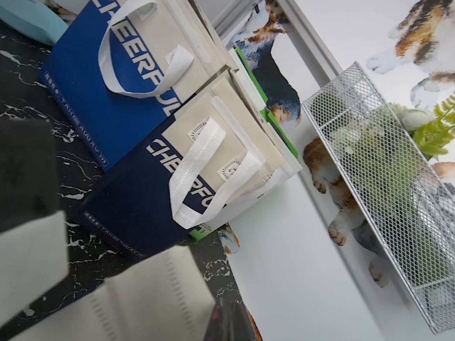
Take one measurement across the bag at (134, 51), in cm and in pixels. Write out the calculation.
Physical size ≈ 25.5 cm
Opposite edges: (62, 109), (192, 6)
Apparent size = √((192 − 62)² + (109 − 6)²) = 166 px
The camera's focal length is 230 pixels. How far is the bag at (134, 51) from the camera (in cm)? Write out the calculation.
Depth = focal length × physical size ÷ apparent size = 230 × 25.5 ÷ 166 = 35.3 cm
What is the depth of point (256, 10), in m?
0.65
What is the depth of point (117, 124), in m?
0.36
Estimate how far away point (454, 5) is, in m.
0.44
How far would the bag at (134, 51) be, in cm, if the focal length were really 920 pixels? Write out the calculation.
Depth = focal length × physical size ÷ apparent size = 920 × 25.5 ÷ 166 = 141.3 cm
